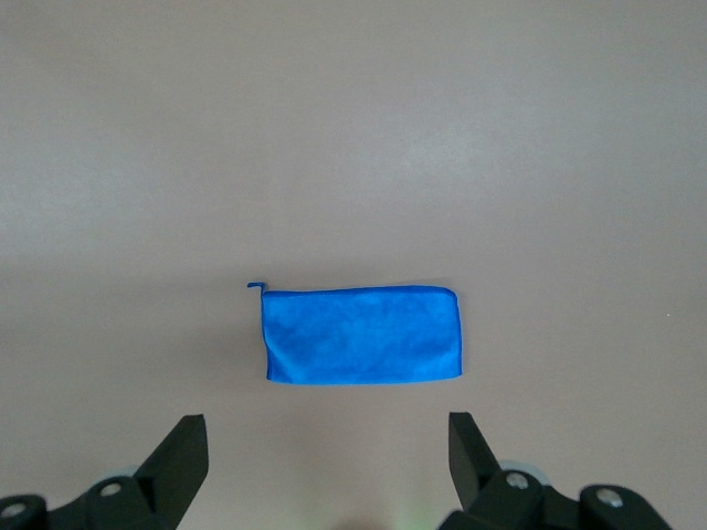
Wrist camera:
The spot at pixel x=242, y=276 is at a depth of 25.4 in.
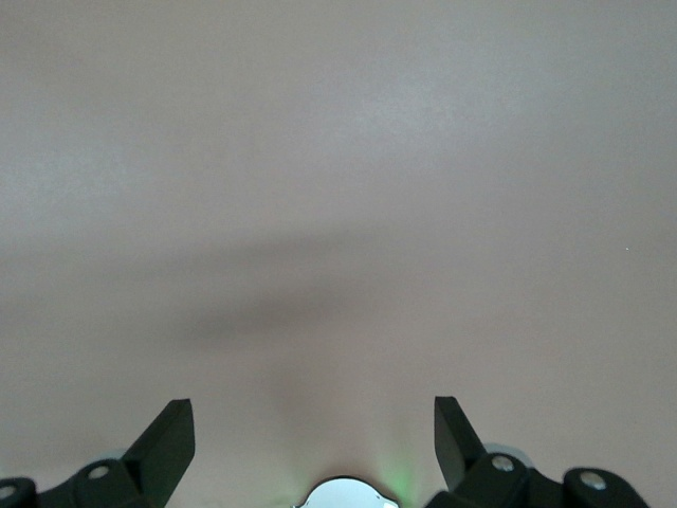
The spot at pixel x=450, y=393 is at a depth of 26.3 in.
